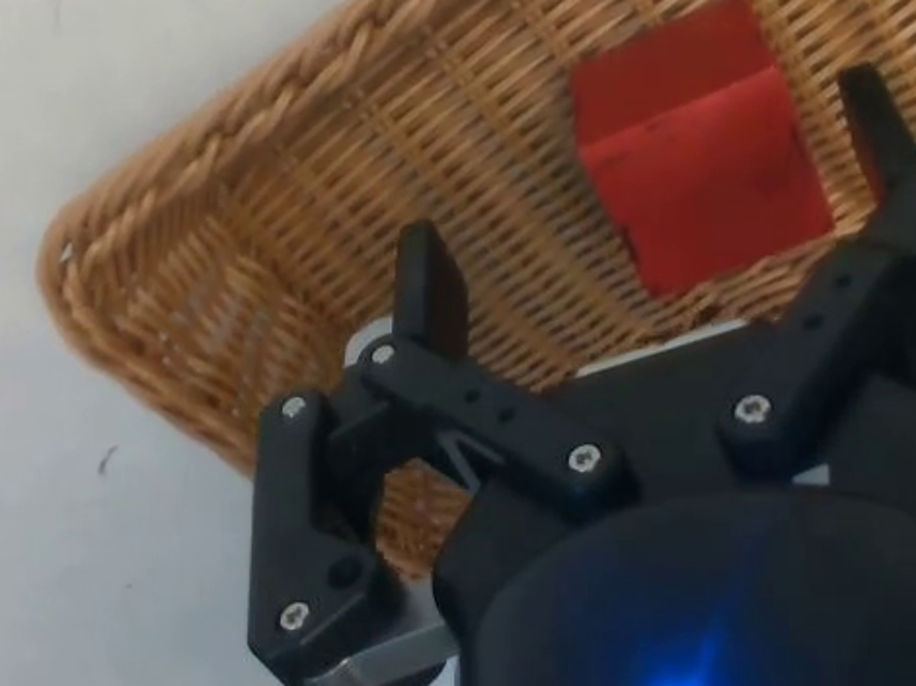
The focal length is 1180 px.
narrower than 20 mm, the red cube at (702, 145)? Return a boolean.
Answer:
False
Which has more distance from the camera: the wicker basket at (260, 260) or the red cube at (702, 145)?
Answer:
wicker basket
